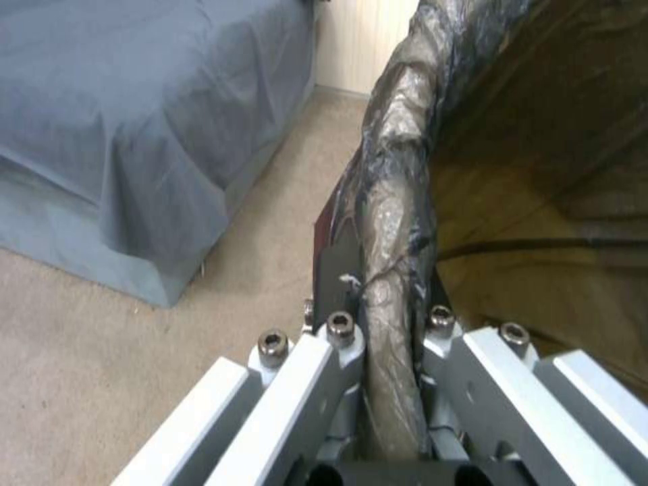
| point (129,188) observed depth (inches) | 15.7 |
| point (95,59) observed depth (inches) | 16.8 |
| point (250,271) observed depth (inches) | 24.7 |
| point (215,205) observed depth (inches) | 18.1 |
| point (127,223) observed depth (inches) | 16.4 |
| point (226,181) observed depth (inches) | 21.4 |
